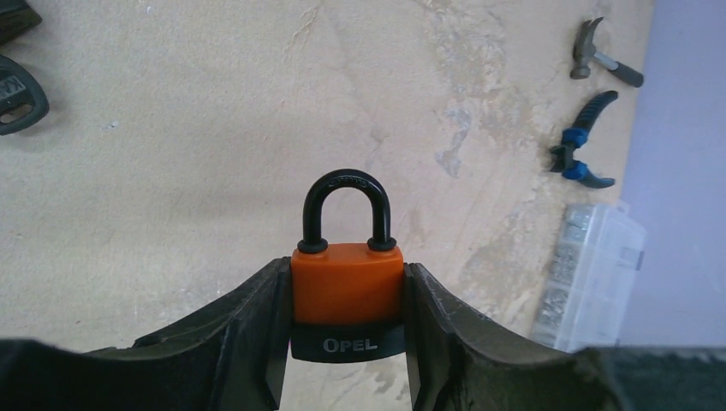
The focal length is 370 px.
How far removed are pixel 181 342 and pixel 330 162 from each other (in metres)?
0.184

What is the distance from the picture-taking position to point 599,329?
43.0 centimetres

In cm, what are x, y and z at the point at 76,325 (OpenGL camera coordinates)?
(-14.2, -5.7, -17.7)

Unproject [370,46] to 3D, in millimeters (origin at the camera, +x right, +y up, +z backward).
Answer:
(1, 110, -248)

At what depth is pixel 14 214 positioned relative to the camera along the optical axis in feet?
0.519

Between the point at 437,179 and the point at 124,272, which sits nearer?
the point at 124,272

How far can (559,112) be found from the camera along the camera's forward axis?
394 mm

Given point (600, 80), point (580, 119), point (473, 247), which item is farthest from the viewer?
point (600, 80)

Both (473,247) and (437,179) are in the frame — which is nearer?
(437,179)

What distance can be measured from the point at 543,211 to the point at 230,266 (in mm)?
333

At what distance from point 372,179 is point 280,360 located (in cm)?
6.8

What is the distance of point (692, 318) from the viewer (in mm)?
479

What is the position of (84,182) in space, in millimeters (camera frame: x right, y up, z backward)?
(-133, 12, -170)

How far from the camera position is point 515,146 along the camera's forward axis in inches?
14.07

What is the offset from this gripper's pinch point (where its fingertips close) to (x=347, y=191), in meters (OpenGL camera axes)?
(-0.007, 0.036, -0.106)

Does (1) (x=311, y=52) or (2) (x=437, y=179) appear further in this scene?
(2) (x=437, y=179)

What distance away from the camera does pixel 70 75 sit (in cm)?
16.2

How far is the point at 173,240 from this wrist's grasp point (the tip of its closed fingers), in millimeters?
108

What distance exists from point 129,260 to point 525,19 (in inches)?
14.50

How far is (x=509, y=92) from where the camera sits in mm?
341

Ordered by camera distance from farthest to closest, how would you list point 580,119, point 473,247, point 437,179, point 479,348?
point 580,119
point 473,247
point 437,179
point 479,348

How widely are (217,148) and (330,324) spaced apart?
123 millimetres

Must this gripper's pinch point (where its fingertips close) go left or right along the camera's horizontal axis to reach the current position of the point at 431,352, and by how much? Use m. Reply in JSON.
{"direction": "right", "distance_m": 0.023}

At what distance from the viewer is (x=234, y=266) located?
21.7 cm

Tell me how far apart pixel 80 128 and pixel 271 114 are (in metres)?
0.092

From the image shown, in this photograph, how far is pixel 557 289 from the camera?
41.7 cm

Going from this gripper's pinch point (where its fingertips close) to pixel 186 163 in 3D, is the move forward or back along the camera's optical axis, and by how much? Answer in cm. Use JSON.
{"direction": "forward", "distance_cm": 4.6}
